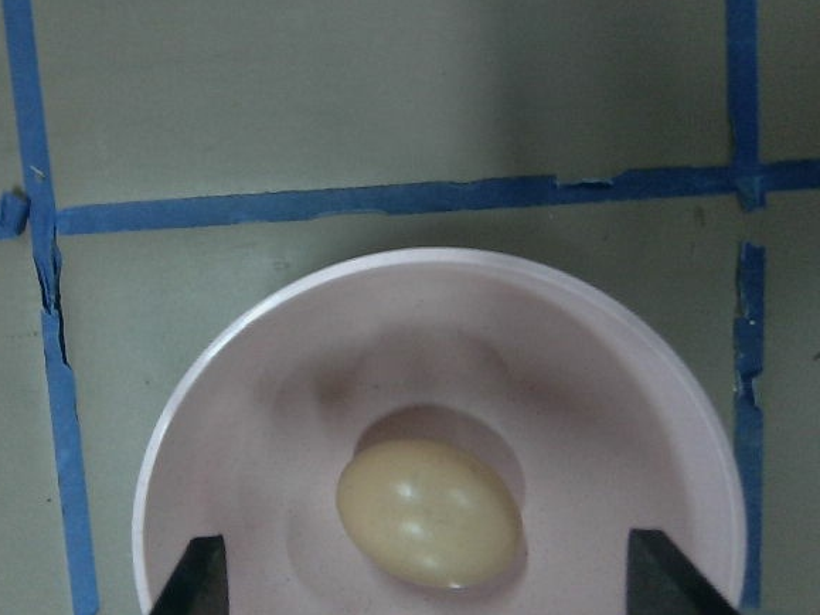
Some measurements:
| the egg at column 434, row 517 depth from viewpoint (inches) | 7.7 |
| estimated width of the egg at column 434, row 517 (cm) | 5.6 |
